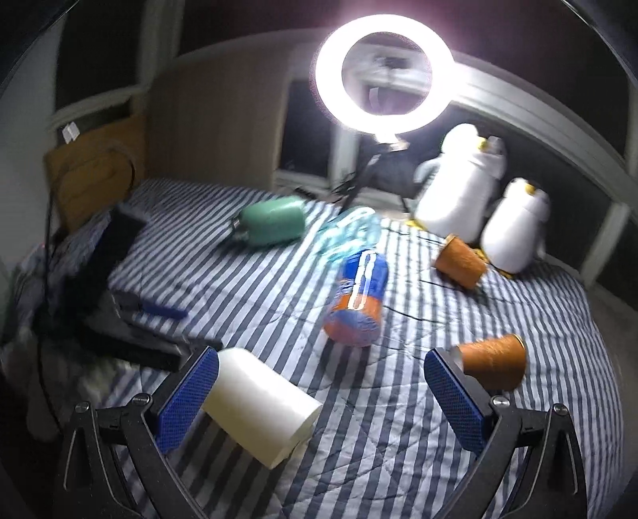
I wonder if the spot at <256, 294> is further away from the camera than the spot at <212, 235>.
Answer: no
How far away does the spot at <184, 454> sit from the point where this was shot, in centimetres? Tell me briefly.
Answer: That's 16.3 centimetres.
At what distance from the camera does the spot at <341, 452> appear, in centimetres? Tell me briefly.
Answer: Its depth is about 18.8 centimetres.
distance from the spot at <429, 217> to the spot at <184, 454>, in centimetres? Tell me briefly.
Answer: About 57.8 centimetres, straight-line.
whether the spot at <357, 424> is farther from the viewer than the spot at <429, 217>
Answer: no
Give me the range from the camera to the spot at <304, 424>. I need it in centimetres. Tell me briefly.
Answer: Somewhere near 16.2 centimetres.
